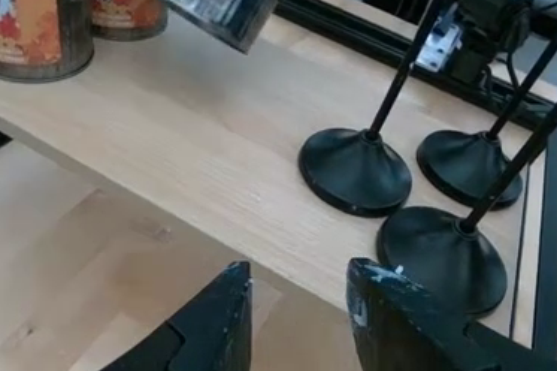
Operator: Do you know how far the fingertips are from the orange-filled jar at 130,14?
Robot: 271 mm
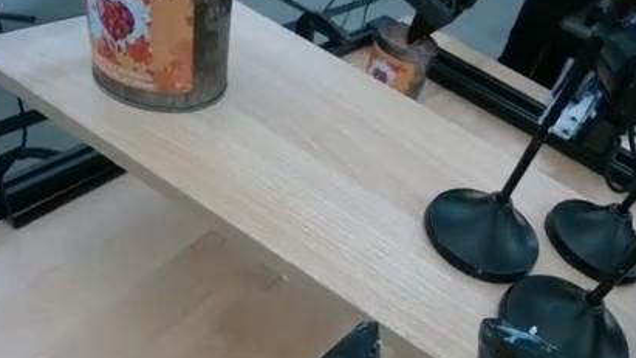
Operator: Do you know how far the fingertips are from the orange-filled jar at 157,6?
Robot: 222 mm
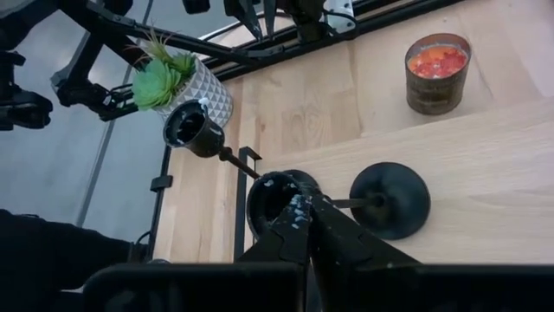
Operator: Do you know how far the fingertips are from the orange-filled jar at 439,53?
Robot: 368 mm
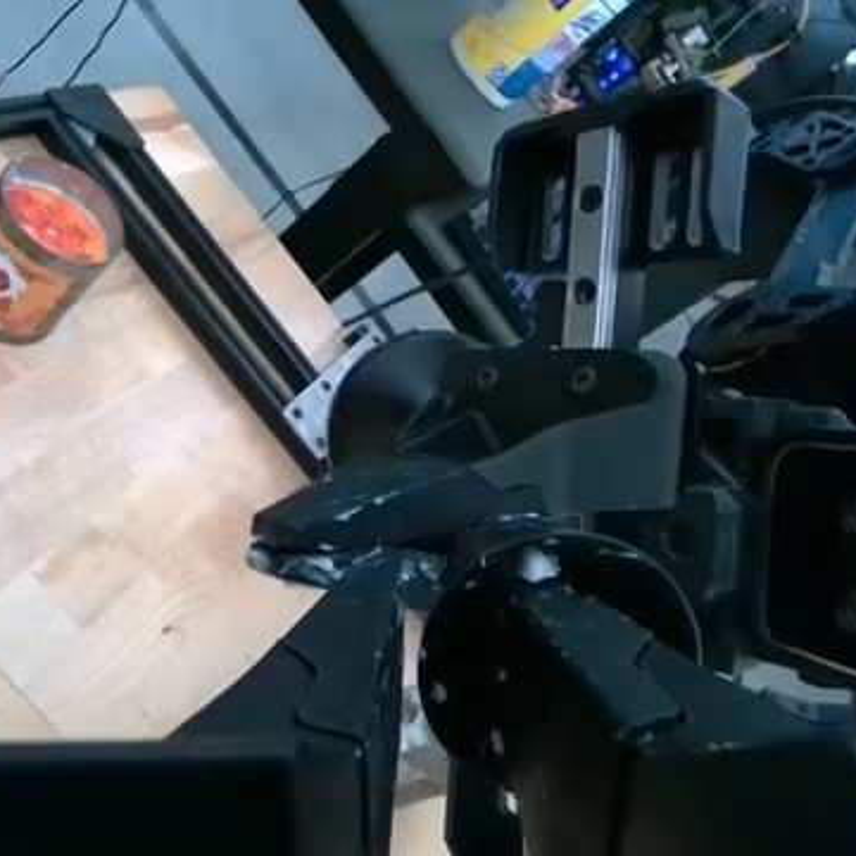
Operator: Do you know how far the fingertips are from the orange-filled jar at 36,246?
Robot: 383 mm
